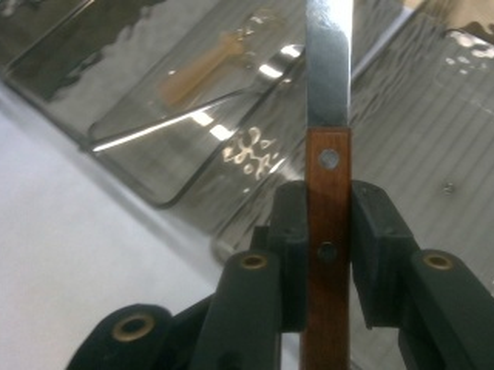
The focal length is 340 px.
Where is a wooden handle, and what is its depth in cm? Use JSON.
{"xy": [178, 87], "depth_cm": 27.7}
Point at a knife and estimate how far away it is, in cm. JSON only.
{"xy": [326, 335], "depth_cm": 8.9}
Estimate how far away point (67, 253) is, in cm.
24.3
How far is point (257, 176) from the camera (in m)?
0.232
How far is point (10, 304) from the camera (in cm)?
23.4
